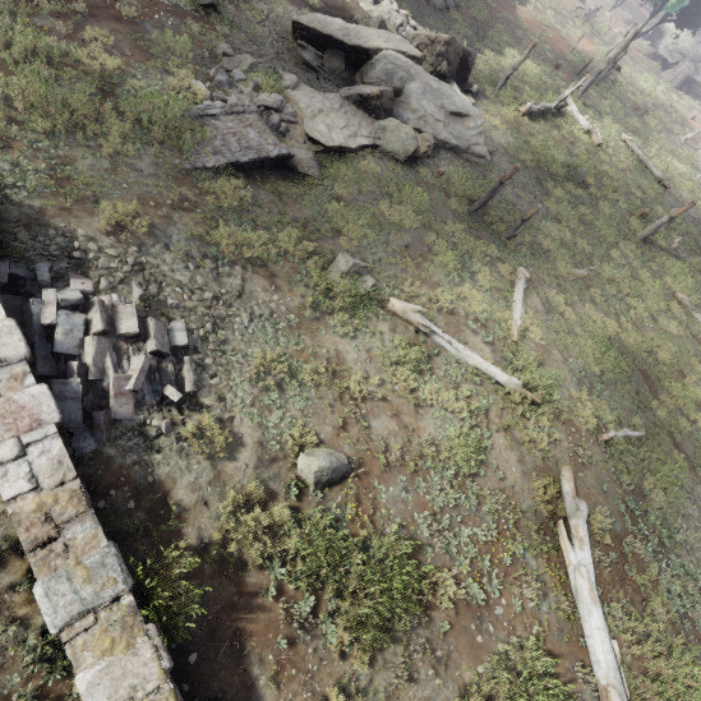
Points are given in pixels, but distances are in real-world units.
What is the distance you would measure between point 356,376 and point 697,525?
453 inches

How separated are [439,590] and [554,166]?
75.3ft

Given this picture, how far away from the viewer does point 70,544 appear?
5.14m

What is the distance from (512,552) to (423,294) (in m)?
6.94

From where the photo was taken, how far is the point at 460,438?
9.69m

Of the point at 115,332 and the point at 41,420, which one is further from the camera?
the point at 115,332

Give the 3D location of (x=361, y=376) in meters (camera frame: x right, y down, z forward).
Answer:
(0.28, 0.61, 9.70)

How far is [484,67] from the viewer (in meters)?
26.3

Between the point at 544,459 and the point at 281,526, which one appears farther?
the point at 544,459

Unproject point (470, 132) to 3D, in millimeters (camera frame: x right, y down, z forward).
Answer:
(5440, -9875, 18407)

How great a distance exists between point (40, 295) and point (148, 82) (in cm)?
766

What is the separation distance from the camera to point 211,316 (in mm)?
8633

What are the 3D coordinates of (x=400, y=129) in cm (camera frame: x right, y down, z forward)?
(187, -823, 1522)

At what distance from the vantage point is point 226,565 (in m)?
6.59

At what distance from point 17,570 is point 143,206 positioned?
23.2 ft

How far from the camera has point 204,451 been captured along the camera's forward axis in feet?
23.9

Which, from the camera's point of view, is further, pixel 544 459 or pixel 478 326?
pixel 478 326

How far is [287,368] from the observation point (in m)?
9.04

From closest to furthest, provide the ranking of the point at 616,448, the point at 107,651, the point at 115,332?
the point at 107,651
the point at 115,332
the point at 616,448

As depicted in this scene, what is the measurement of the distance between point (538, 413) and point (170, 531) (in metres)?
9.30

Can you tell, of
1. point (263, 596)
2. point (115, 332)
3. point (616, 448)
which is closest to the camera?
point (263, 596)

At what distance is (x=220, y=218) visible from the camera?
391 inches

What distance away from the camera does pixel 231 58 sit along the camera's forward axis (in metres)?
13.6
